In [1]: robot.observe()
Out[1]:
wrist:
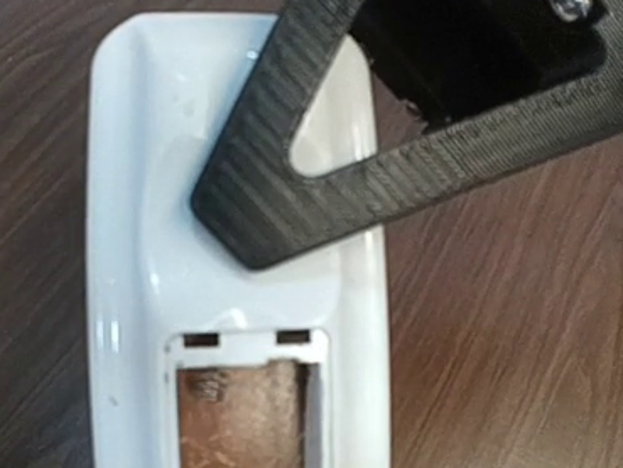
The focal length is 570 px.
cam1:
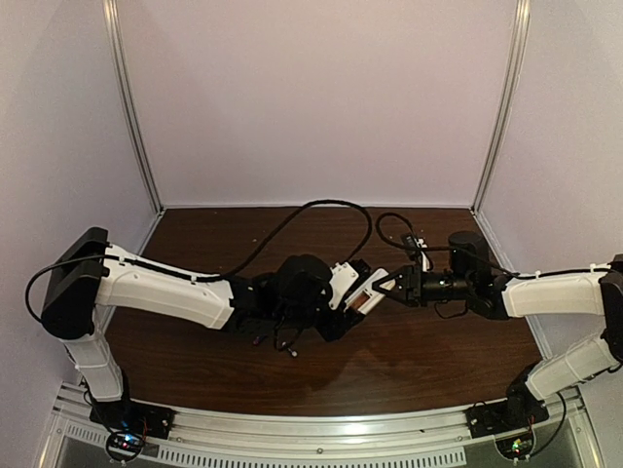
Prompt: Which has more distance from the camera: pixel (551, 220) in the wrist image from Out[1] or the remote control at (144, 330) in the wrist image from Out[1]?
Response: Pixel (551, 220) in the wrist image from Out[1]

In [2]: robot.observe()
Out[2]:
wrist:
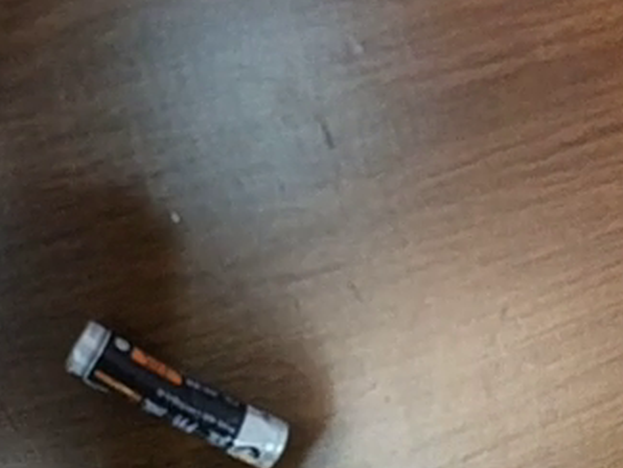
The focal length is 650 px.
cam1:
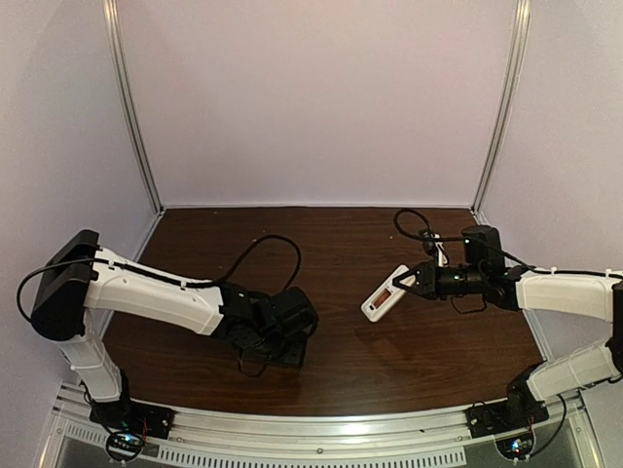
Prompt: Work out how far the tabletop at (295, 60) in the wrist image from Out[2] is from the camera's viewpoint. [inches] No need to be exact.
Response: 5 in

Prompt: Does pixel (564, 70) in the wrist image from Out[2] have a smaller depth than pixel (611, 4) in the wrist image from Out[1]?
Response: No

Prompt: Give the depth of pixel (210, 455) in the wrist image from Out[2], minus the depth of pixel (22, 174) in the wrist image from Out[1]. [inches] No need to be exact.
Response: -7 in

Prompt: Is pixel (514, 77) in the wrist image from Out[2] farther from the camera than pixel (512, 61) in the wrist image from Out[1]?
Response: Yes

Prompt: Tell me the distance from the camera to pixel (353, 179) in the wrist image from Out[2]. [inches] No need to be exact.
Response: 5 in

